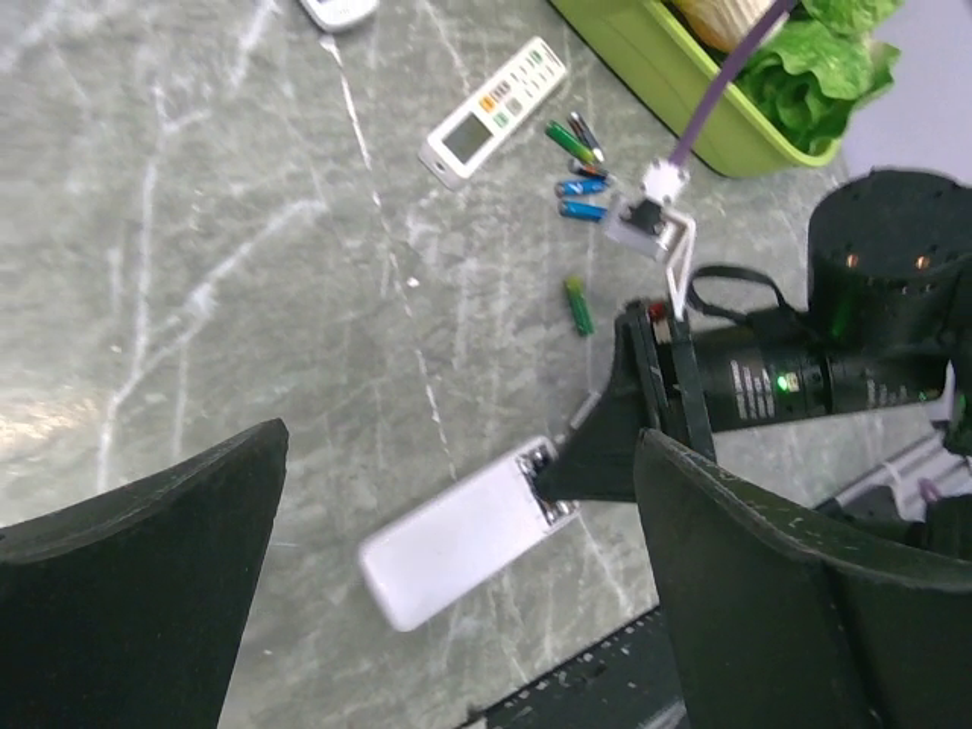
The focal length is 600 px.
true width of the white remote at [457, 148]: 1.4 in
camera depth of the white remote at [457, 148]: 15.2 in
